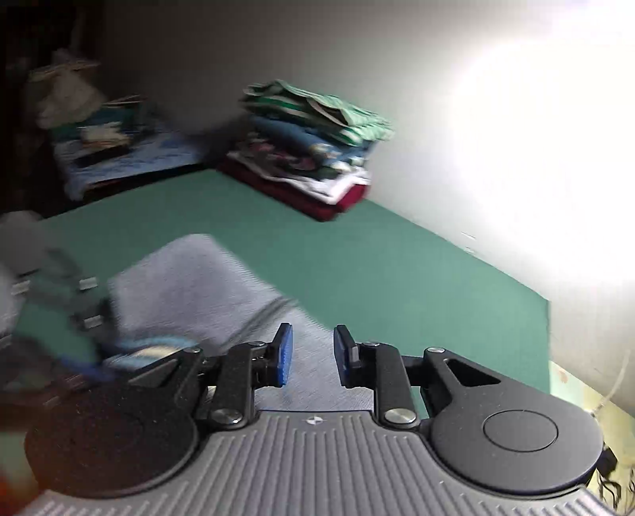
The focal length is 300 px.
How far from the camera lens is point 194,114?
864 mm

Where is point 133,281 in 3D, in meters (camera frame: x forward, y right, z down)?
(0.238, -0.172, 0.018)

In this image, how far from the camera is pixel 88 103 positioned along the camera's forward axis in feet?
2.435

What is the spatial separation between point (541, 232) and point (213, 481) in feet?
2.298

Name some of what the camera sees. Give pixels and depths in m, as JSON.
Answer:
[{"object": "sweater", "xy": [191, 286], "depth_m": 0.256}]

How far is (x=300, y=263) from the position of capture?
423 mm

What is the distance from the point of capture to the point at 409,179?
629 millimetres

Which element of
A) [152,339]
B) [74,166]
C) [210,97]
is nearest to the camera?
[152,339]

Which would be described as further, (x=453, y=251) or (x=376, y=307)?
(x=453, y=251)

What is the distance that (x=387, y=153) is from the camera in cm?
63.0

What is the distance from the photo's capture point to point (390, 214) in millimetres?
656

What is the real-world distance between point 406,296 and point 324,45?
0.612 meters

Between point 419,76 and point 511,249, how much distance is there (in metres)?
0.432

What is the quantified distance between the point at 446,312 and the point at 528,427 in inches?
15.76

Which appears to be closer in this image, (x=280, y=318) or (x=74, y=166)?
(x=280, y=318)

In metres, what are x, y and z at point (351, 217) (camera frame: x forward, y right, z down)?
(0.589, 0.068, -0.089)

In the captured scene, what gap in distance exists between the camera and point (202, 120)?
0.858 metres

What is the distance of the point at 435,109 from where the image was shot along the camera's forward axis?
53.7 cm
